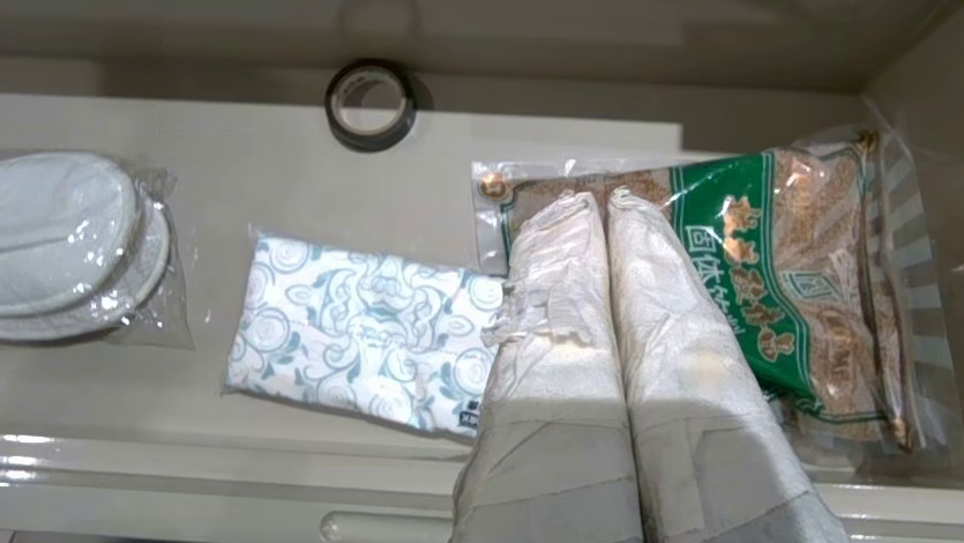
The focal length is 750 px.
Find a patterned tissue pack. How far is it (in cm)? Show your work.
Pixel: (361, 334)
Edges: (347, 415), (384, 254)
Size in pixels = sqrt((384 - 347)^2 + (415 - 254)^2) = 165 px
True size ≈ 10.3 cm
Distance from the camera = focal length * true size / size in pixels = 750 * 10.3 / 165 = 46.8 cm
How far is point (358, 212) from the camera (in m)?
0.526
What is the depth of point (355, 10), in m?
0.459
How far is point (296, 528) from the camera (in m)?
0.289
